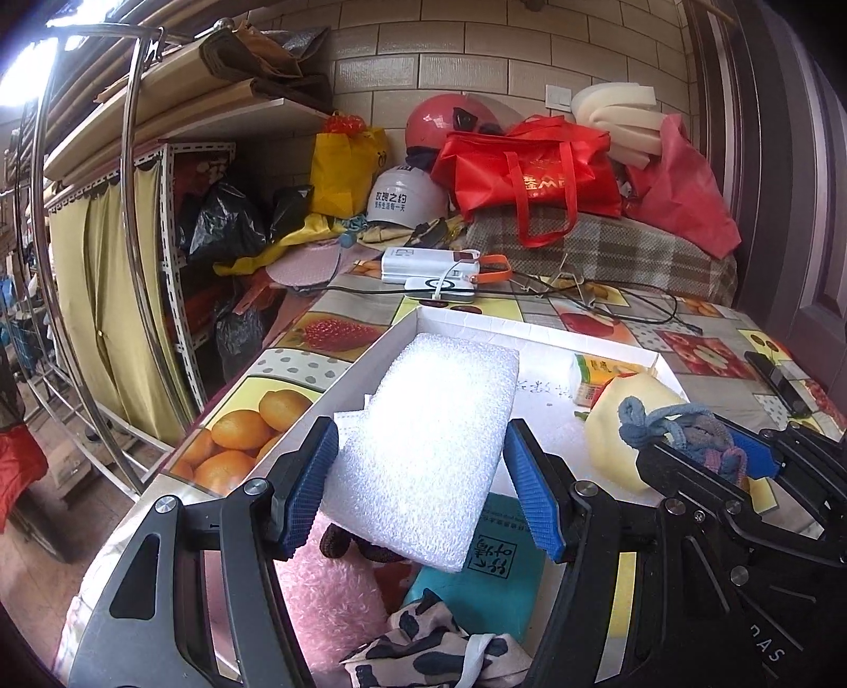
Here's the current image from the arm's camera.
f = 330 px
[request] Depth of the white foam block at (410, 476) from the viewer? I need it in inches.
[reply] about 3.7 in
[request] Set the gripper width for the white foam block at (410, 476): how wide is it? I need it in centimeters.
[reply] about 4.9 cm
